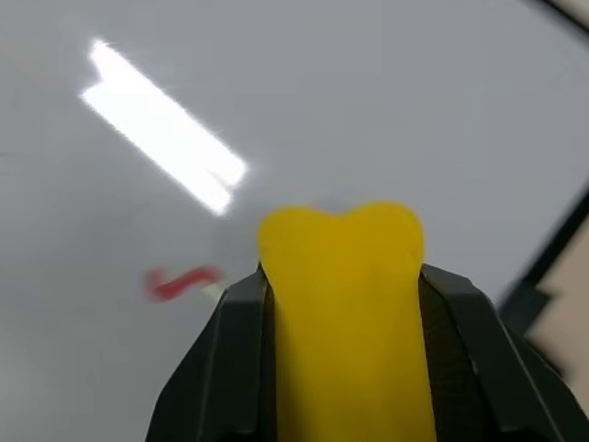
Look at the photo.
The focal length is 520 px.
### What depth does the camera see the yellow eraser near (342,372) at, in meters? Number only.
0.085

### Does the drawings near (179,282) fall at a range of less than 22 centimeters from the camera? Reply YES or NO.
YES

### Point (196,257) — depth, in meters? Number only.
0.120

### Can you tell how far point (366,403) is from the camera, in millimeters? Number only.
83

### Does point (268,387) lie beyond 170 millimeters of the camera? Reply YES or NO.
NO

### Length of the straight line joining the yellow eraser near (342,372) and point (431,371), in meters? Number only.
0.014

